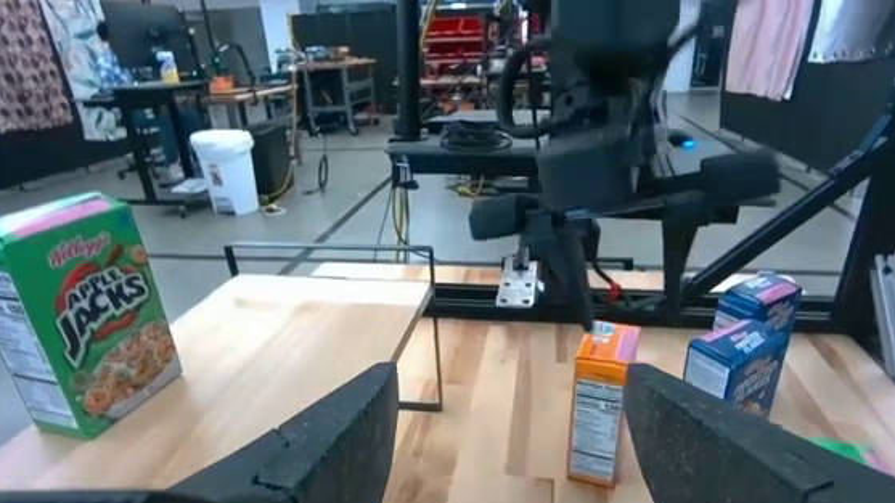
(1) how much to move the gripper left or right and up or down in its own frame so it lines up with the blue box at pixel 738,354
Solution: 198 millimetres to the right, 124 millimetres down.
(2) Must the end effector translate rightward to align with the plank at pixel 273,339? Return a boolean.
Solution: False
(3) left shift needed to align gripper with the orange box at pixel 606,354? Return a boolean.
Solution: False
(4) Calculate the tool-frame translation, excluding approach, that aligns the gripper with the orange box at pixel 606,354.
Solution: 98 millimetres to the right, 127 millimetres down.
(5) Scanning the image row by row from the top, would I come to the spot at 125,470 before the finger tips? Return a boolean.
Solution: False.
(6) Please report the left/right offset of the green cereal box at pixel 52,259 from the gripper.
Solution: 224 millimetres to the left.
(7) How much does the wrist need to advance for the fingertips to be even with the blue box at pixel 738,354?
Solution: 263 millimetres.
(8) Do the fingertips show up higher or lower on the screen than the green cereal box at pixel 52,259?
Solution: Lower.
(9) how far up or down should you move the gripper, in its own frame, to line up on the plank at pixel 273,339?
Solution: 111 millimetres down.
